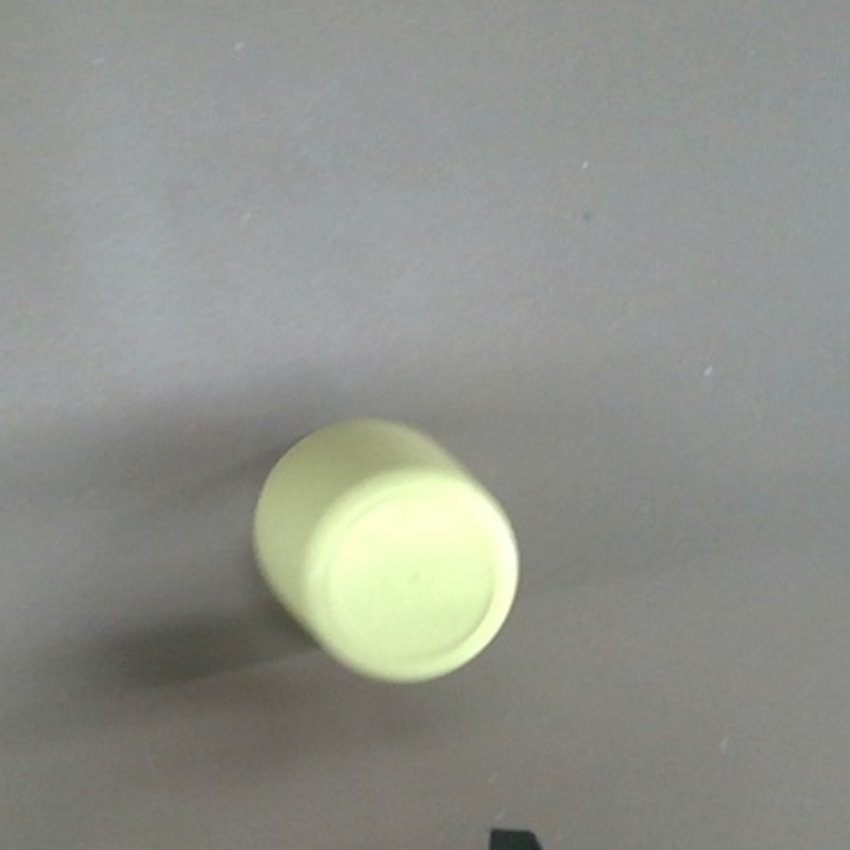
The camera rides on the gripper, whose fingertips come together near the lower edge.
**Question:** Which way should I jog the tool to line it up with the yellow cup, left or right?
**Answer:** Right.

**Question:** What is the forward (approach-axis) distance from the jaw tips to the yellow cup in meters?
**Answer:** 0.067 m.

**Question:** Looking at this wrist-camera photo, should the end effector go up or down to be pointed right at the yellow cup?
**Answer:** Up.

